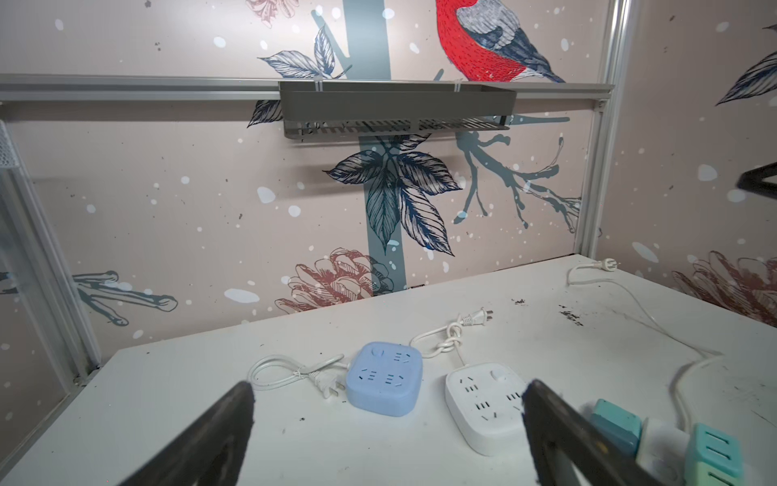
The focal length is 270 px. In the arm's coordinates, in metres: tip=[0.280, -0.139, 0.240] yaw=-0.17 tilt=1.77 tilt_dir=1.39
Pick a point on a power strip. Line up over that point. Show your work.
Power strip: pixel (484, 389)
Spot straight below the gripper: below the image
Offset right in the image ≈ 0.118 m
Offset up in the image ≈ 0.204 m
Image right, in the arm's axes = (cos(yaw), sin(yaw)) = (cos(-0.17), sin(-0.17)) = (0.986, -0.169)
Image up, in the arm's axes = (-sin(yaw), cos(yaw)) = (0.169, 0.986)
Move = offset right * image right + offset up * image up = 0.118 * (0.986, -0.169) + 0.204 * (0.169, 0.986) = (0.151, 0.181) m
Goal = tip + move = (0.280, -0.139) + (0.151, 0.181) = (0.431, 0.042) m
Length of the move = sqrt(0.151^2 + 0.181^2) = 0.236 m
Already lined up (within 0.02 m)? 0.236 >= 0.02, so no
